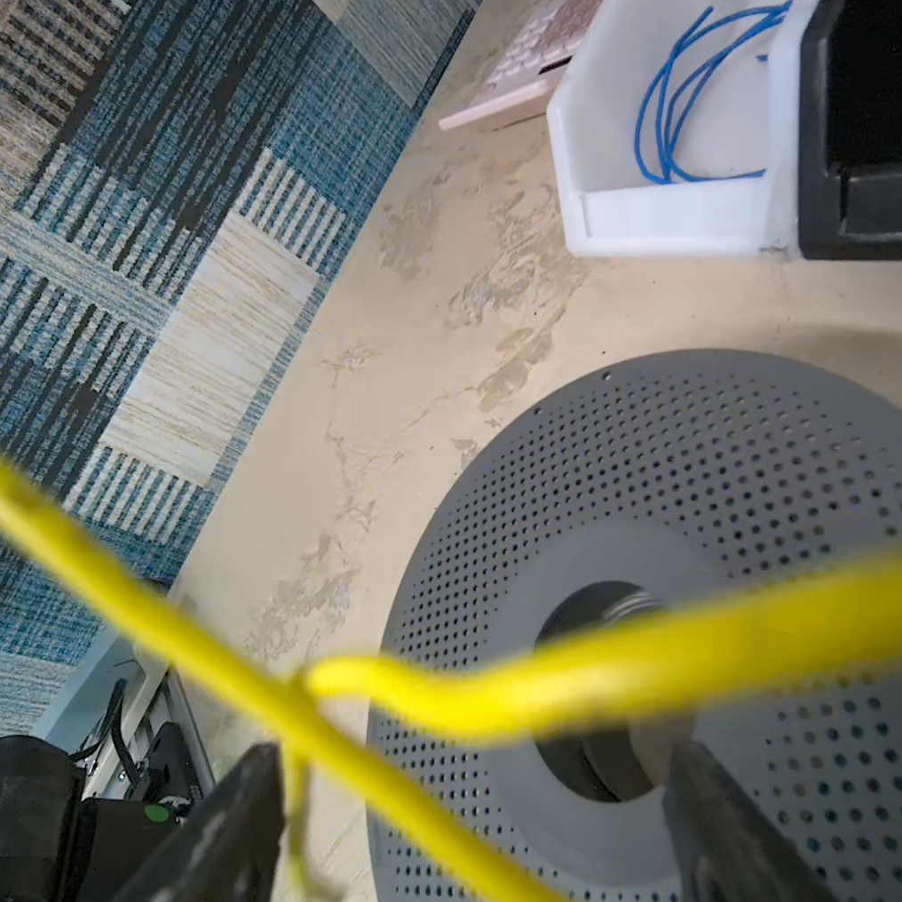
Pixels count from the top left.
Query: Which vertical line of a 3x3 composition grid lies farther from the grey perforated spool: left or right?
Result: left
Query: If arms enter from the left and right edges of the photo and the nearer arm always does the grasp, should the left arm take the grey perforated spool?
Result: no
